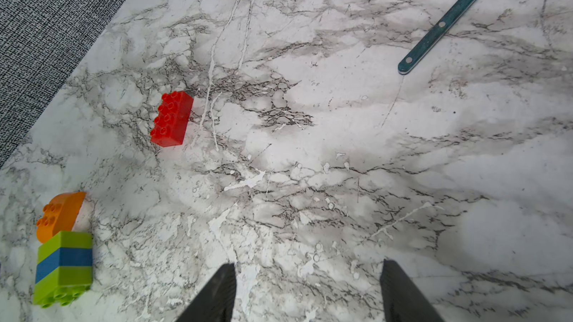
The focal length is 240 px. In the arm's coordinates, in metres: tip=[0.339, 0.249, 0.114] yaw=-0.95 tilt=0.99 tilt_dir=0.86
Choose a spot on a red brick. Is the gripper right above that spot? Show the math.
Red brick: at (171, 118)
Where the gripper would land: (351, 279)
Error right in the picture ≈ -0.203 m
Error up in the picture ≈ 0.159 m
Picture right, in the arm's axes = (cos(yaw), sin(yaw)) = (cos(-0.95), sin(-0.95)) = (0.582, -0.813)
Picture up, in the arm's axes = (-sin(yaw), cos(yaw)) = (0.813, 0.582)
Move = error right × picture right + error up × picture up = -0.203 × (0.582, -0.813) + 0.159 × (0.813, 0.582) = (0.011, 0.258) m
Target = tip + move = (0.339, 0.249) + (0.011, 0.258) = (0.350, 0.507) m
Length of the move = √(0.011² + 0.258²) = 0.258 m
Lined up (within 0.02 m)? 0.258 ≥ 0.02, so no
